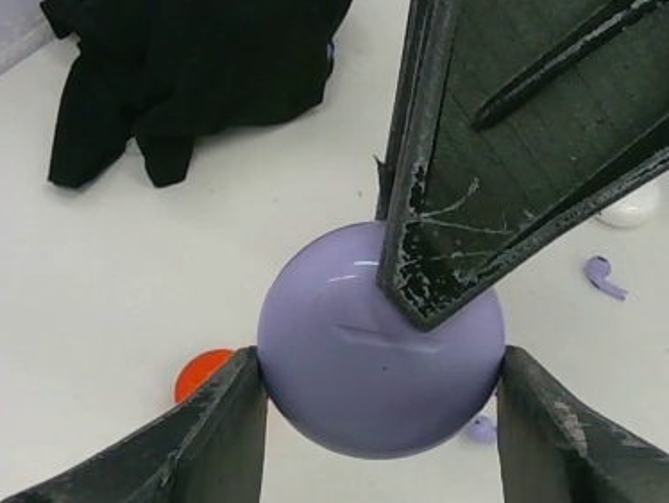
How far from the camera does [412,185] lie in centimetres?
11.6

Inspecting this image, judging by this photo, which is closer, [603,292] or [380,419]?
[380,419]

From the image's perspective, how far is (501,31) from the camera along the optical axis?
0.358 ft

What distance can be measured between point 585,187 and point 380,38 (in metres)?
0.522

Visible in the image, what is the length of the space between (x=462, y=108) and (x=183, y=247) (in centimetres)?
39.4

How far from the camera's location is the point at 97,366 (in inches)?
17.19

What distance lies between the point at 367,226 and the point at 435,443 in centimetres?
4.4

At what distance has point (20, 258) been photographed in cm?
49.5

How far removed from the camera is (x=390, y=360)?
0.125m

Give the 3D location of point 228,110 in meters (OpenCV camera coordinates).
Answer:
(-0.076, -0.101, 0.514)

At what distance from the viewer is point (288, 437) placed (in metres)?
0.395

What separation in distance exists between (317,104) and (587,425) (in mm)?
474

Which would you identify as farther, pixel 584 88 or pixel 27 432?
pixel 27 432

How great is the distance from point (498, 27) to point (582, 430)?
0.205ft

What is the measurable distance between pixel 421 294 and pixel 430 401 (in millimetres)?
22

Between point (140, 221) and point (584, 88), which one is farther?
point (140, 221)

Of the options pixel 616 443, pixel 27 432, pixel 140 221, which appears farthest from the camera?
pixel 140 221

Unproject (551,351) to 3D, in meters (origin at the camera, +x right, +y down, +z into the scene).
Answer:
(0.131, 0.060, 0.410)

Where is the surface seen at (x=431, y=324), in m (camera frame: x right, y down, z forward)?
(0.017, 0.013, 0.122)

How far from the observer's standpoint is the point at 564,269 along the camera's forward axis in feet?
1.458

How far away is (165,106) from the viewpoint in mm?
498

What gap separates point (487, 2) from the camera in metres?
0.108

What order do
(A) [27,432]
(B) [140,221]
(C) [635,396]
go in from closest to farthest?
(C) [635,396] → (A) [27,432] → (B) [140,221]
